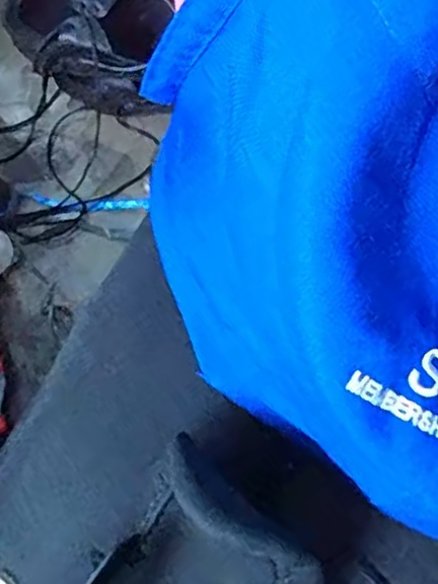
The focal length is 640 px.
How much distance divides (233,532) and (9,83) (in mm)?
807

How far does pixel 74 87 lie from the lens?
2.718 feet

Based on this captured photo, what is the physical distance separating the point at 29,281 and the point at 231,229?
632 mm

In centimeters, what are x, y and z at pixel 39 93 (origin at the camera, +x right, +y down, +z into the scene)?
(-26.0, -28.7, 91.5)

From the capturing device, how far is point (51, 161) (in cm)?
88.2

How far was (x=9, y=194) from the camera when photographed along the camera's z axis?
2.879 ft

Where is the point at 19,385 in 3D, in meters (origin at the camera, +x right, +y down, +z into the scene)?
(-0.249, 0.116, 0.819)

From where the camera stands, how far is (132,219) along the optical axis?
2.766 feet

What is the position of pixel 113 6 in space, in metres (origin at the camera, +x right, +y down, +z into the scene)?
(-0.132, -0.354, 0.775)

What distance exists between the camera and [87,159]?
869 mm

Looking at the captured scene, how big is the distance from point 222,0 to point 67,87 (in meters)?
0.698

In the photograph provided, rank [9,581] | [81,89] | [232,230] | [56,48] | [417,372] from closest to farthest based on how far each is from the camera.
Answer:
[417,372] → [232,230] → [9,581] → [56,48] → [81,89]

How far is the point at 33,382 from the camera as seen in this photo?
0.818 metres

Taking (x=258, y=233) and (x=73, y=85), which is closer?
(x=258, y=233)

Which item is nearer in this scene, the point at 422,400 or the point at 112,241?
the point at 422,400

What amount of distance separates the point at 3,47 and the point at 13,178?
0.213m

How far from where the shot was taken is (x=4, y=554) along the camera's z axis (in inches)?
14.64

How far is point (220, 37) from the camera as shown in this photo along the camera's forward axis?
0.200 metres

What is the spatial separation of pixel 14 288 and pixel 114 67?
0.311m

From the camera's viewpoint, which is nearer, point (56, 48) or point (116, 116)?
point (56, 48)

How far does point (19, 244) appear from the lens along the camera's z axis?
85.5cm

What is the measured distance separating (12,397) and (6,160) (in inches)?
12.81

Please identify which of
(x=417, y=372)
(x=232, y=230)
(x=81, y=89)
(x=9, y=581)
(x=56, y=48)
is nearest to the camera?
(x=417, y=372)
